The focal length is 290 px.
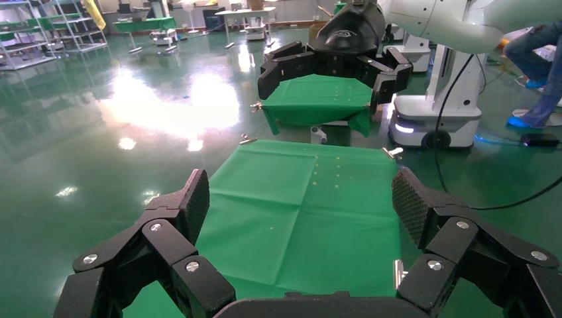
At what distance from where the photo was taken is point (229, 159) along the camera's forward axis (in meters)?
1.032

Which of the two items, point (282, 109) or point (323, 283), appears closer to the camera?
point (323, 283)

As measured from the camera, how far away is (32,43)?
543.6 cm

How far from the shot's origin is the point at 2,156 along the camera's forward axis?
2397 millimetres

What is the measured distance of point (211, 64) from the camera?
459.1cm

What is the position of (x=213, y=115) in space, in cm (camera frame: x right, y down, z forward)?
(-71.2, -48.7, 299.1)

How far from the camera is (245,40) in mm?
6007

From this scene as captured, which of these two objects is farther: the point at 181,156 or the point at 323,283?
the point at 181,156

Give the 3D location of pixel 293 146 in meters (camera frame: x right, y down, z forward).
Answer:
(0.044, -0.062, 1.092)

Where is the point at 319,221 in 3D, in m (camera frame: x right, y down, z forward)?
(0.099, 0.157, 0.767)

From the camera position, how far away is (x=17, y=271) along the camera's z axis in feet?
4.753

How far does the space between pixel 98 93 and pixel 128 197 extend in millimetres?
2383

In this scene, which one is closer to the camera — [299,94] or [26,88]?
[299,94]

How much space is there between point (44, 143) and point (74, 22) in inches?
183.63

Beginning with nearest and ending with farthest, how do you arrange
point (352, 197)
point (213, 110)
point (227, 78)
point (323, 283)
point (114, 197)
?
point (323, 283) → point (352, 197) → point (114, 197) → point (213, 110) → point (227, 78)

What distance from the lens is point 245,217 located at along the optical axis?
78.5cm

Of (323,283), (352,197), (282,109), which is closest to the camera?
(323,283)

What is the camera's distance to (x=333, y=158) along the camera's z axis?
1019 millimetres

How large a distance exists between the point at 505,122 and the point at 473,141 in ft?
2.155

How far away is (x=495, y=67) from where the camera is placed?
3.708 metres

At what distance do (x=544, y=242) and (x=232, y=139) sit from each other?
2.136 metres

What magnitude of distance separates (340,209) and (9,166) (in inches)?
107.59

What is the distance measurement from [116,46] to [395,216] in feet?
21.936
